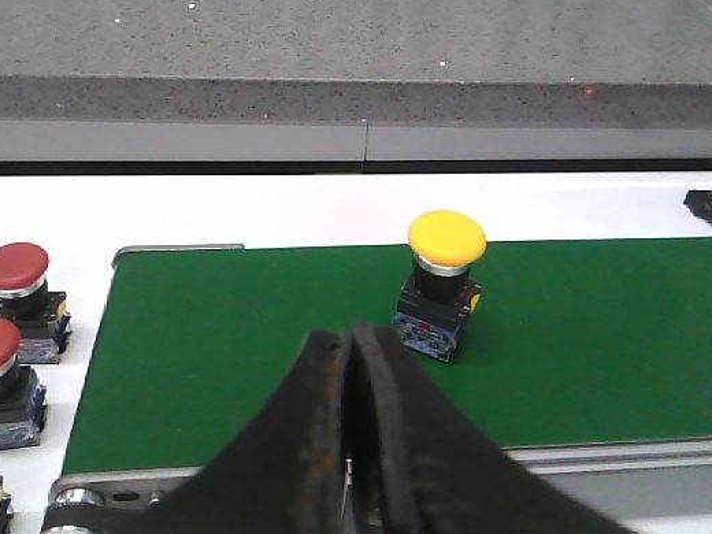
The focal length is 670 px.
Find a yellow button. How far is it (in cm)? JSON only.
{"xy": [447, 237], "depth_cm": 31.0}
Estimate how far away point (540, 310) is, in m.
0.390
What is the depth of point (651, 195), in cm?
60.7
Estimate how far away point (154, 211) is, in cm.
55.6
